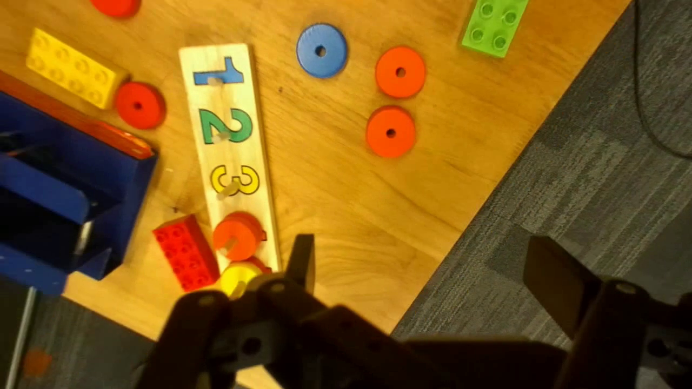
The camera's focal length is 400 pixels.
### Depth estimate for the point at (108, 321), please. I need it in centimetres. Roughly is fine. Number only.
150

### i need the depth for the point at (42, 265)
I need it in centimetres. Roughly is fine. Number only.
29

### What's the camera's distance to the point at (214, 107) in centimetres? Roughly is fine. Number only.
31

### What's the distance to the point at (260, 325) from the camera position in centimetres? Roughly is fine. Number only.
11

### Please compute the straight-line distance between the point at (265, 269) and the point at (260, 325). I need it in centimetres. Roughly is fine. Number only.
24

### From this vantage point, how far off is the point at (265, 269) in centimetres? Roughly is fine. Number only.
35

